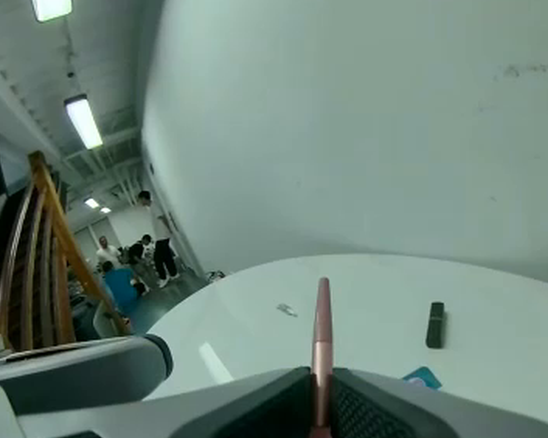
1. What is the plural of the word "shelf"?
Shelves
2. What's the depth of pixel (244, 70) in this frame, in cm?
72.8cm
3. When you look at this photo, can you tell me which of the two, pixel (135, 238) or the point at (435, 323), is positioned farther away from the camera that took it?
Pixel (135, 238)
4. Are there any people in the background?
Yes, a few people can be seen in the far part of the room on the left.
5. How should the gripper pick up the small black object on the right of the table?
Close the fingers gently across its narrow sides near the middle, then lift it straight up.
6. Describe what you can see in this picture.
A white table with a rounded edge stands by a pale wall, with a few small items on it and a slim pinkish object upright at the gripper. On the left, a wooden frame stands in front of a long room with ceiling lights and several people.
